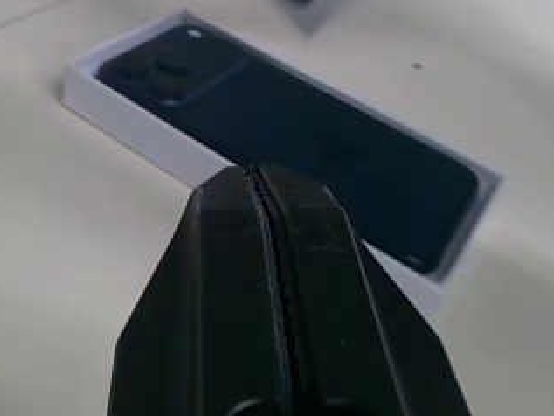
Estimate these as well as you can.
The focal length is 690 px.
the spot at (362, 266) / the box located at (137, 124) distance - 0.216 m
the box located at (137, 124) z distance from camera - 0.275 m
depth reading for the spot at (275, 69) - 0.320 m
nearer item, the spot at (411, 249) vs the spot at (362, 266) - the spot at (362, 266)
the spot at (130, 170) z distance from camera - 0.276 m
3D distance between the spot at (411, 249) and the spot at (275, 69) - 0.113 m
